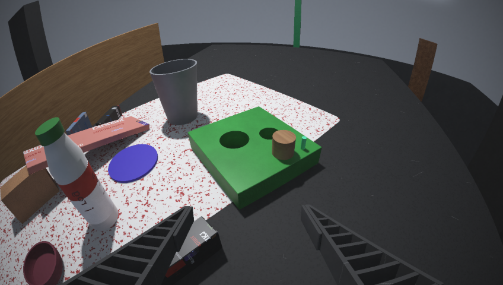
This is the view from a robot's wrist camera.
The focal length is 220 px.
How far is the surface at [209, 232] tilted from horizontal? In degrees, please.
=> 1
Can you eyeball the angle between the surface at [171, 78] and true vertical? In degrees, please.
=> 7
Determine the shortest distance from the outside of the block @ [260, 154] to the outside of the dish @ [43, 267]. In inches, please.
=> 9.0
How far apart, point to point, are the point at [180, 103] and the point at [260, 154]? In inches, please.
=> 7.1
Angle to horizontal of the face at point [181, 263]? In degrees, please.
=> 89
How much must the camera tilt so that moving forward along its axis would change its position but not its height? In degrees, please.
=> 37
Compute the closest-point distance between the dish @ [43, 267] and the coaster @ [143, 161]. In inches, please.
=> 5.3
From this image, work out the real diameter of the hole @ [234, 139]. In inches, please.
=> 1.7
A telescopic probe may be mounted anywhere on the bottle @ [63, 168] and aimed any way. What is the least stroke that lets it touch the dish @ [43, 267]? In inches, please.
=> 2.3
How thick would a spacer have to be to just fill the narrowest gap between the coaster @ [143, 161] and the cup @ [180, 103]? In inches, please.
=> 2.8
